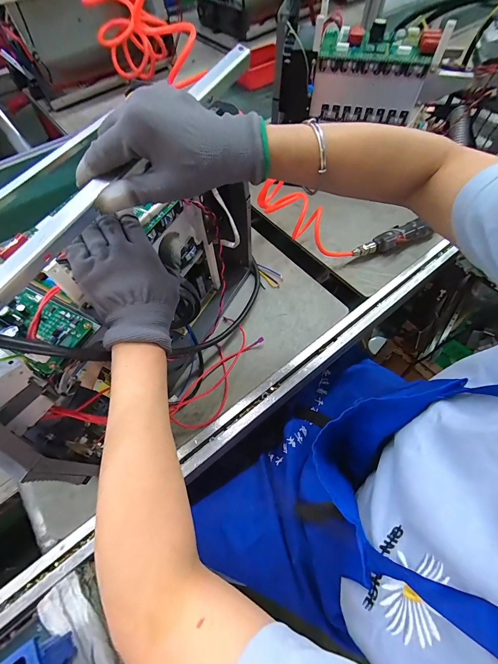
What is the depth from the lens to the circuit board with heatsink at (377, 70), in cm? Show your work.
Opposite edges: (315, 69), (420, 95)
Real size across the line of sight ≈ 21.8 cm
Size in the image = √((420 − 315)² + (95 − 69)²) = 108 px
Focal length ≈ 290 px
Depth = focal length × real size ÷ size in the image = 290 × 21.8 ÷ 108 = 58.5 cm
